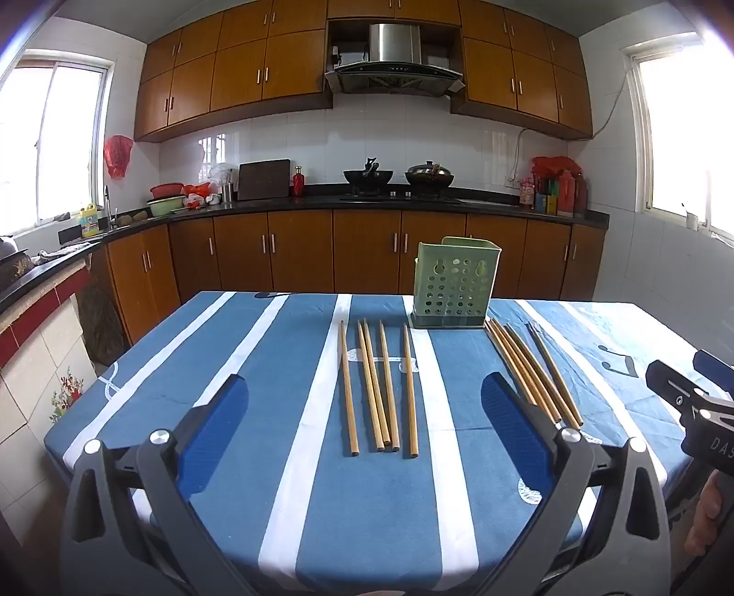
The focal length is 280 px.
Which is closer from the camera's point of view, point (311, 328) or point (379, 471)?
point (379, 471)

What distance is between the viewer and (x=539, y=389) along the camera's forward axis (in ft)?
0.999

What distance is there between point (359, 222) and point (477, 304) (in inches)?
46.30

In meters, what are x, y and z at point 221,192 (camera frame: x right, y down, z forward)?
(-1.134, -0.837, 1.897)

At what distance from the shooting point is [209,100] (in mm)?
1362

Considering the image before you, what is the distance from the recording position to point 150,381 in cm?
29.2

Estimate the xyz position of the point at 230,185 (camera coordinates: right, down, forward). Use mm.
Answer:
(-1054, -881, 1885)

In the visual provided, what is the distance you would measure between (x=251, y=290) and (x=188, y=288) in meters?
0.516

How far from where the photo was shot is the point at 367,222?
1.517m

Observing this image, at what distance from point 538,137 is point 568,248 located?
103.5 centimetres

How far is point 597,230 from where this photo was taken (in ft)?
4.779

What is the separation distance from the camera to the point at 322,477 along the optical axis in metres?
0.207

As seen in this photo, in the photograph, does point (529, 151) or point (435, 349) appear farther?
point (529, 151)

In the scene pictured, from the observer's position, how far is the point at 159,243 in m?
1.445

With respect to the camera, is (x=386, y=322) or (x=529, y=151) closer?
(x=386, y=322)

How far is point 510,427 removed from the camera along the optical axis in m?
0.086

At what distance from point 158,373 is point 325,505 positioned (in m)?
0.297
